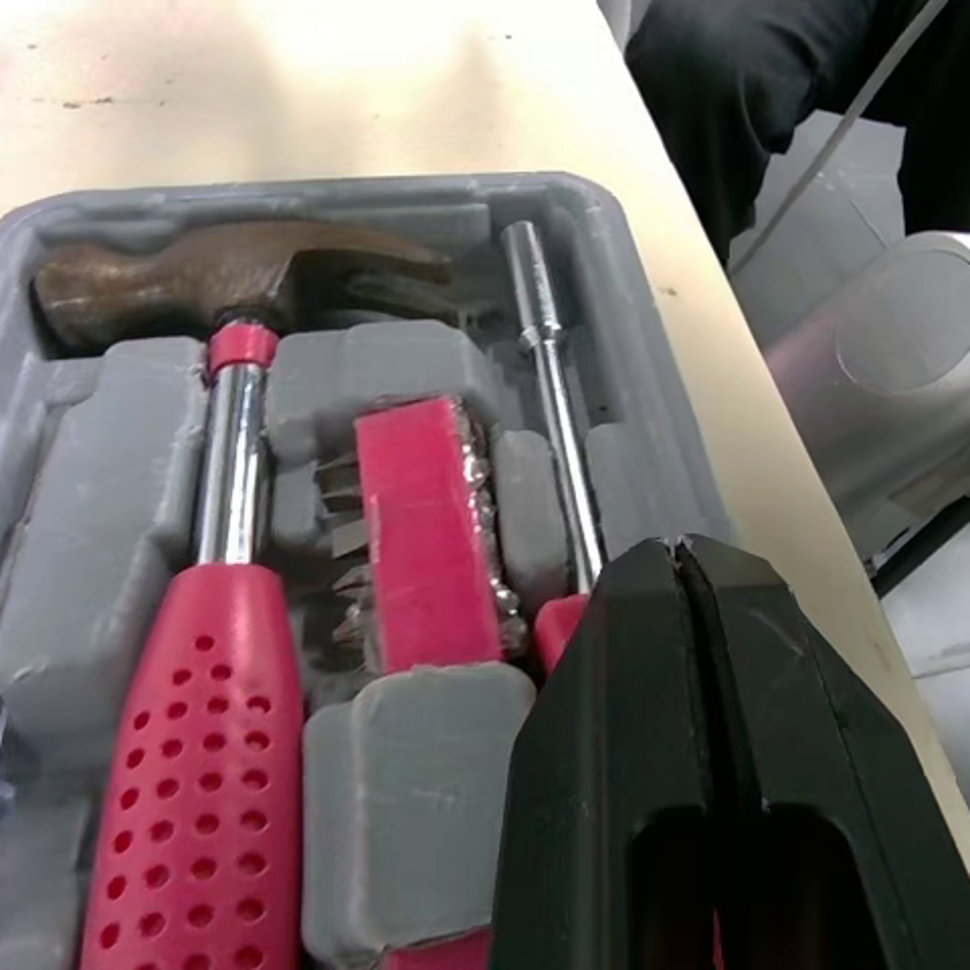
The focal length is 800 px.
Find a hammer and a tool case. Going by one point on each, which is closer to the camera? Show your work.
Hammer: at (269, 271), depth: about 14.2 cm
Tool case: at (77, 449), depth: about 11.9 cm
Comparison: 11.9 < 14.2
Answer: tool case
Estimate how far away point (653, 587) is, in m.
0.08
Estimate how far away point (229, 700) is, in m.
0.10
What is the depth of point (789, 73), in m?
0.76
